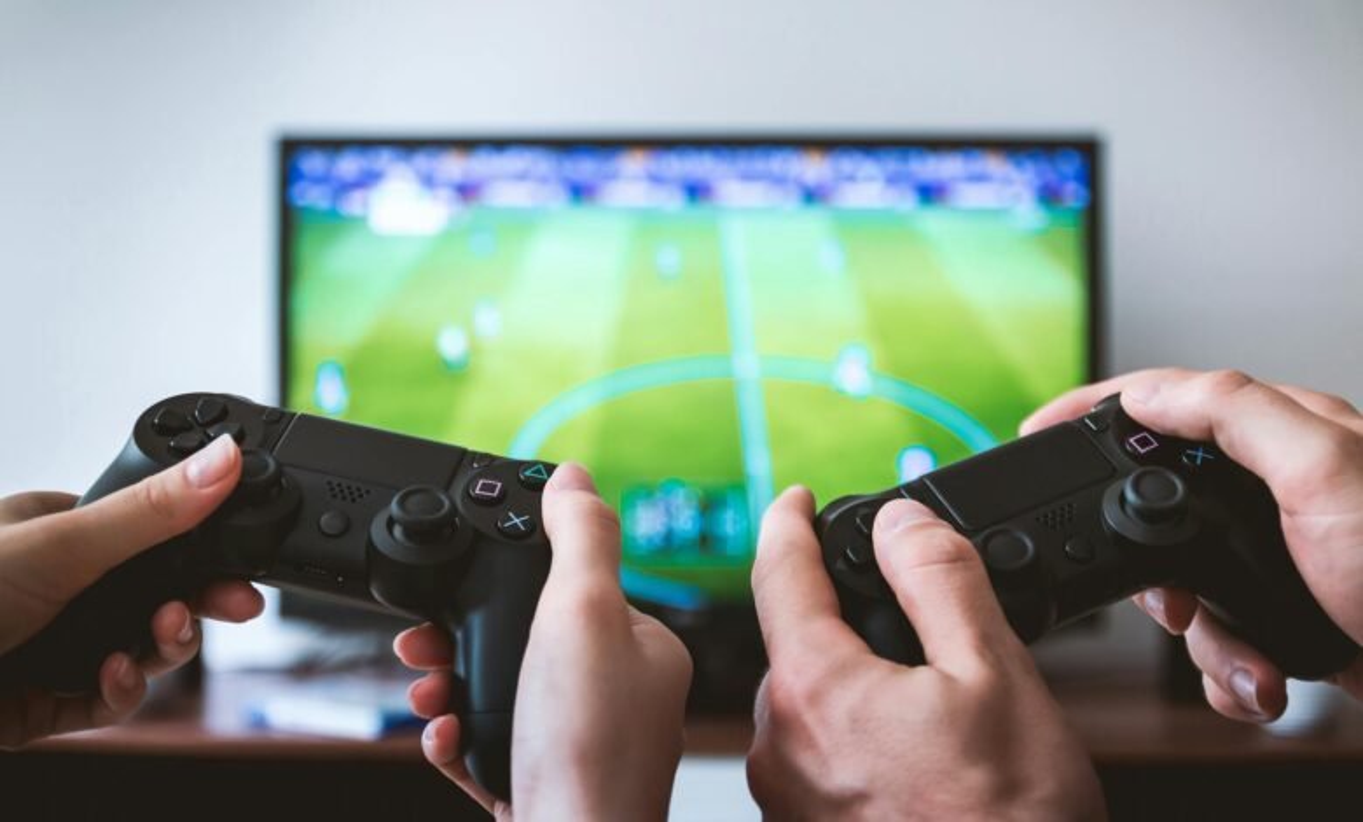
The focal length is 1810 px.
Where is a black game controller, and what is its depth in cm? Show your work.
Pixel: (1100, 537)
Endpoints: (822, 516), (1288, 558)
Span in pixels = sqrt((1288 - 822)**2 + (558 - 516)**2) = 468 px
Physical span ~ 14.5 cm
Distance from the camera = focal length * physical span / span in pixels = 1810 * 14.5 / 468 = 56.1 cm
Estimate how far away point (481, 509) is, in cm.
55.0
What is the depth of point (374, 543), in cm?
54.1
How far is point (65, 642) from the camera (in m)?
0.555
